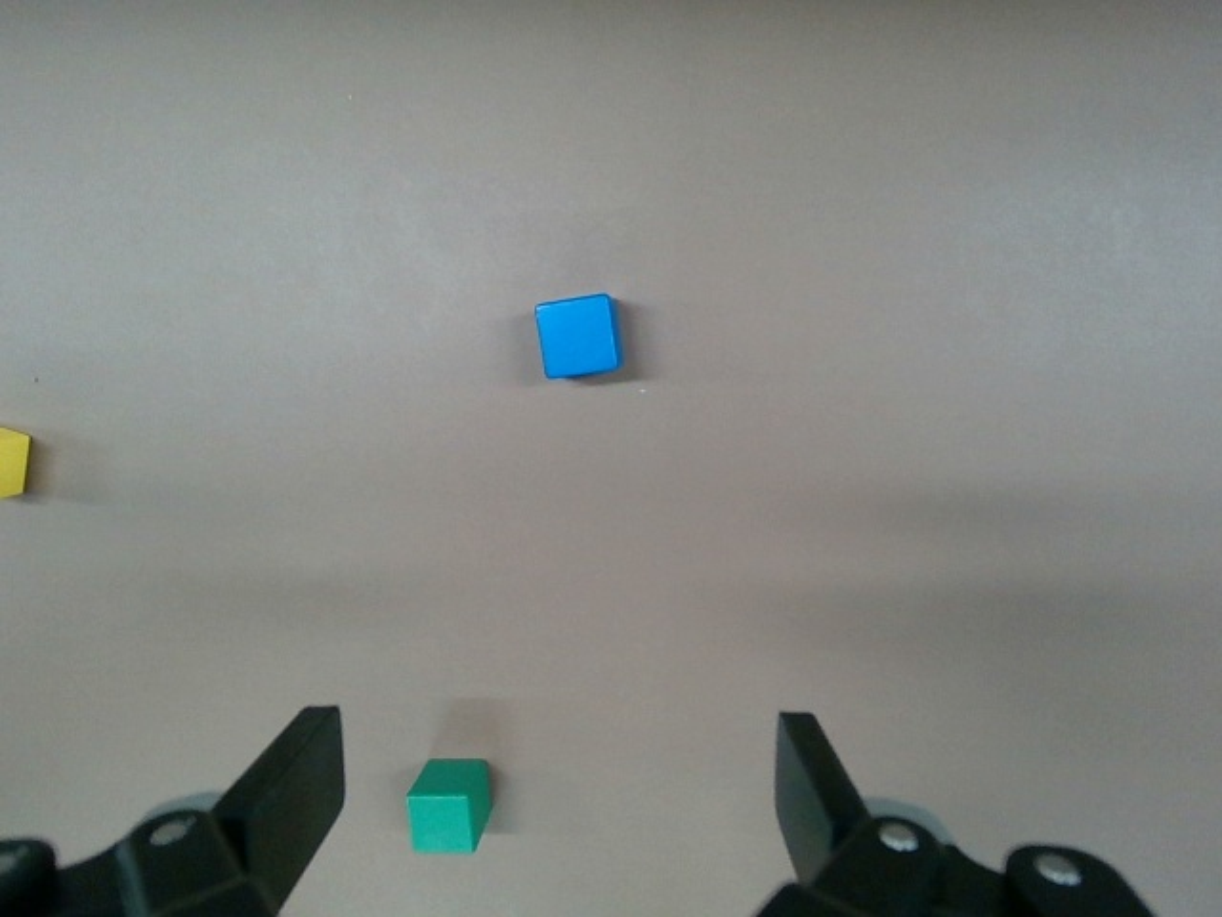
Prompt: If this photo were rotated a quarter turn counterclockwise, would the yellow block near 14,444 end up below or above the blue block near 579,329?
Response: below

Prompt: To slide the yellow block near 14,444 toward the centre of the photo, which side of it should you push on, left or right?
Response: left

